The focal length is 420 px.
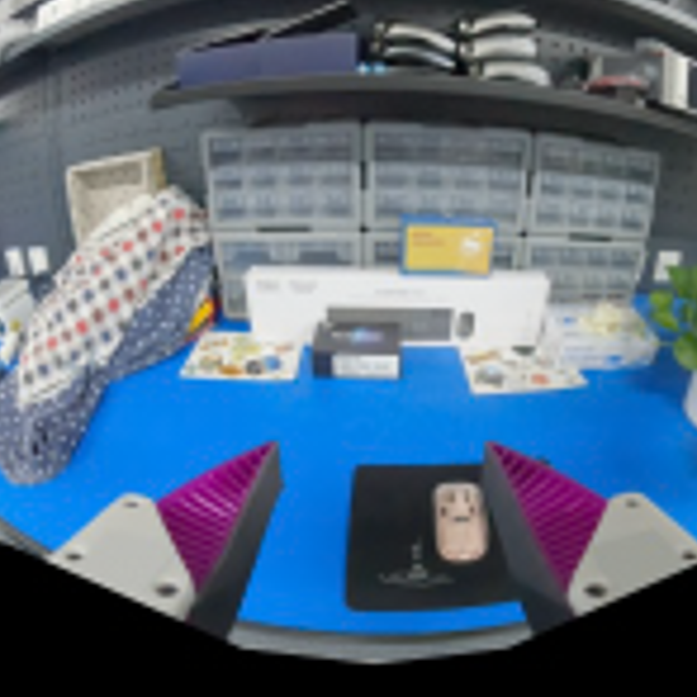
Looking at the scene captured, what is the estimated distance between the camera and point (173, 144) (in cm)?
80.1

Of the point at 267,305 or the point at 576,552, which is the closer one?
the point at 576,552

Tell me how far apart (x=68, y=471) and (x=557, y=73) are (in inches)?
45.03

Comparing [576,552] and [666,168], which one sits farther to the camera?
[666,168]

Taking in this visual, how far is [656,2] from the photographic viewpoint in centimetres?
35.4

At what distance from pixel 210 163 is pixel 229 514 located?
0.700 metres

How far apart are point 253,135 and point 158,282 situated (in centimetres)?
31.7

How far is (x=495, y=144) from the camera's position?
60.1cm

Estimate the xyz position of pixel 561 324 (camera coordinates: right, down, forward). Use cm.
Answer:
(38.0, -3.3, 67.3)

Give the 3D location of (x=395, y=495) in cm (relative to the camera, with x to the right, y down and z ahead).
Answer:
(5.5, 18.2, 48.7)

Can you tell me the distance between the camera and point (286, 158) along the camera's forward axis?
2.151 ft

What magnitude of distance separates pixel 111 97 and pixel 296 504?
96.1 cm

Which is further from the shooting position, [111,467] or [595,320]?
[595,320]

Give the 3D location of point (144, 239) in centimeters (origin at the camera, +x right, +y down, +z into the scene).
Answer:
(-38.0, -18.7, 68.1)

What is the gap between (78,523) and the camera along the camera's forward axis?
0.416m

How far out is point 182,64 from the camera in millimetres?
504

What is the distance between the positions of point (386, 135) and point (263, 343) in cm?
43.8

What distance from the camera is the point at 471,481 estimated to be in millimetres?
494

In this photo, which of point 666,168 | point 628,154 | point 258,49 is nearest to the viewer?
point 258,49

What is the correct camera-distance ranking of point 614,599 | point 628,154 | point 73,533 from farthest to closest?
point 628,154
point 73,533
point 614,599

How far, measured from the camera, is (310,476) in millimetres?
521

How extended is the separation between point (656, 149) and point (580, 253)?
390 mm

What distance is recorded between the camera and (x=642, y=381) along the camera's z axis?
61.8 cm
